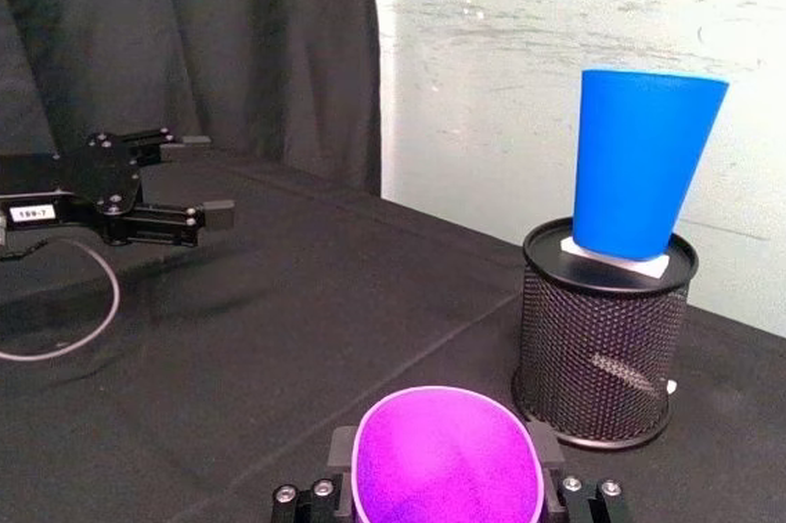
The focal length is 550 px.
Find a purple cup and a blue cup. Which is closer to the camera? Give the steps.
Purple cup: at (447, 469), depth ≈ 16.6 cm
Blue cup: at (646, 122), depth ≈ 22.6 cm
Compare the depths: 16.6 < 22.6
Closer to the camera: purple cup
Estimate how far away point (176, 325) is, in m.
0.397
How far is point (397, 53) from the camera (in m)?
0.931
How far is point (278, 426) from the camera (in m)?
0.304
